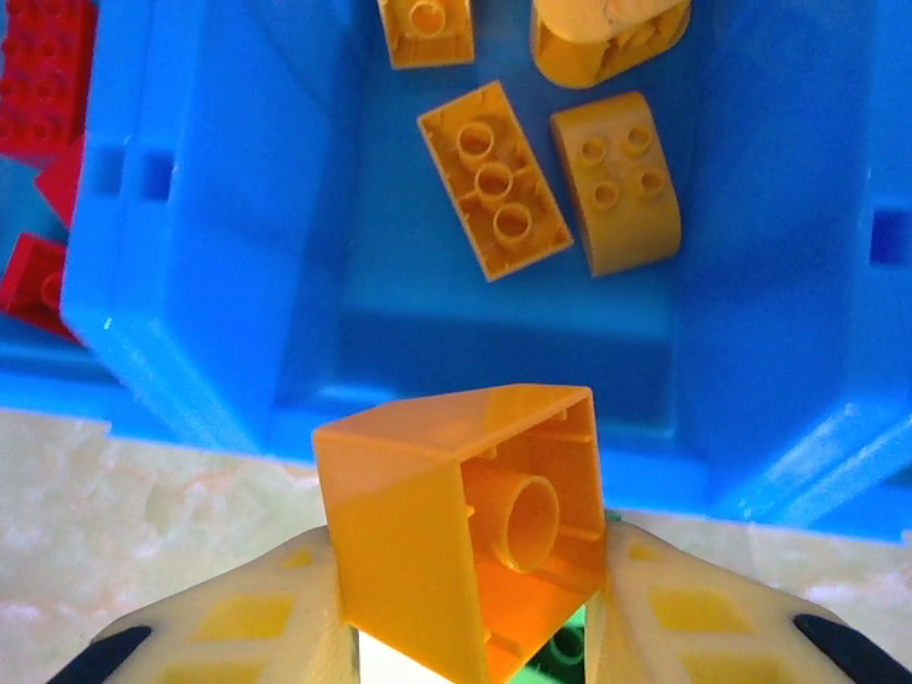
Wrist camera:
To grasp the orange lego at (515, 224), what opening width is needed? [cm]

Approx. 3.2 cm

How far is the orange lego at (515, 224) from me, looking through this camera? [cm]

Approx. 19.5 cm

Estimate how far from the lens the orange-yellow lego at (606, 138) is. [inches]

Approx. 7.6 in

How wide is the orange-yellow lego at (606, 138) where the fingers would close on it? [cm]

Approx. 3.3 cm

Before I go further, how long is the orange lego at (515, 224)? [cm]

Approx. 6.5 cm

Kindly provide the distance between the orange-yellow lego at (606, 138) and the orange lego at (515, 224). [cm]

Approx. 4.4 cm

